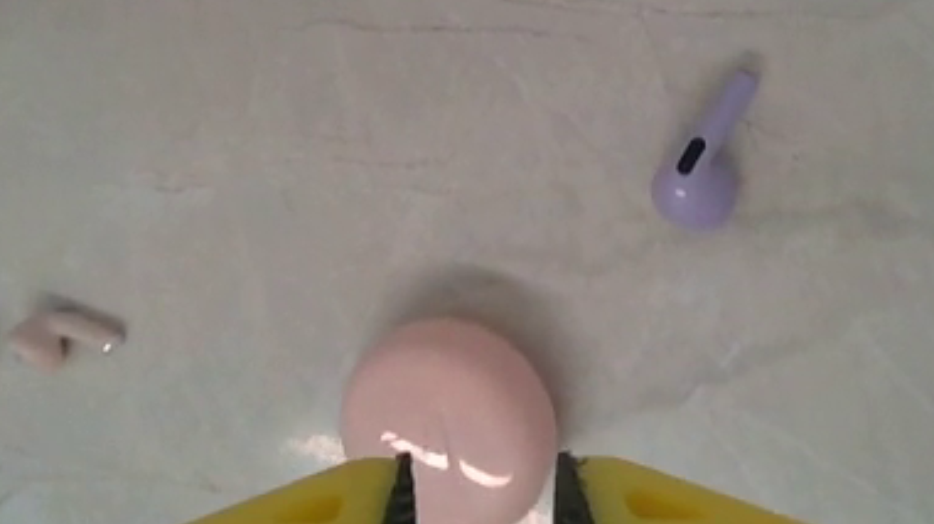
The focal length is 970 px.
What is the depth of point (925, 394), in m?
0.189
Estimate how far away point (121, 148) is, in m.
0.250
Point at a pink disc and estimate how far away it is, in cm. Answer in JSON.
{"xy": [443, 392], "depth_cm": 20.5}
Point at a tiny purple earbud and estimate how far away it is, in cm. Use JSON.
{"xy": [694, 188], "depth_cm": 18.8}
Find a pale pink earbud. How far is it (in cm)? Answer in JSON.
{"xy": [40, 338], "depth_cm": 25.8}
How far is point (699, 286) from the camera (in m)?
0.202
